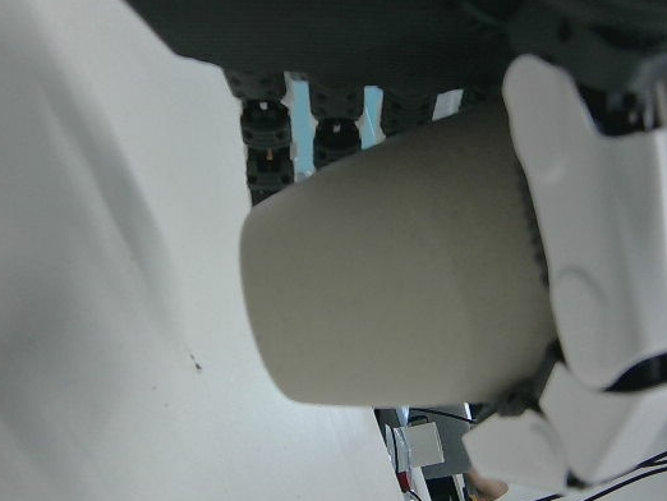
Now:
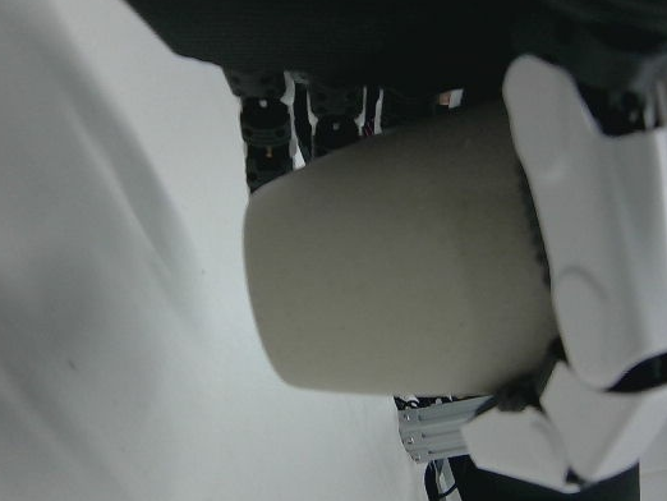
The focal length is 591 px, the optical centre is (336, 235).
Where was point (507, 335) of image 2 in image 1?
moved
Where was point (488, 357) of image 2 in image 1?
moved
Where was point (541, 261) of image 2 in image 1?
on the gripper
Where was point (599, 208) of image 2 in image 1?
moved
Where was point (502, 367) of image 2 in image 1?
moved
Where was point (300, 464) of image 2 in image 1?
out of view
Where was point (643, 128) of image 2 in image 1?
on the gripper
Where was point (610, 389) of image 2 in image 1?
on the gripper
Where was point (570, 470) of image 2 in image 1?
on the gripper
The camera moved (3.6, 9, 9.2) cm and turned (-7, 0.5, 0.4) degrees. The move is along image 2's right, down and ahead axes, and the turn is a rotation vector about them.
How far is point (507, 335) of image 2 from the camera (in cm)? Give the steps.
In image 1: it moved, so can't triangulate
Estimated depth ≈ 10.1 cm
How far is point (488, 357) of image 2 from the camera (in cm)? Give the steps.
In image 1: it moved, so can't triangulate
Estimated depth ≈ 10.4 cm
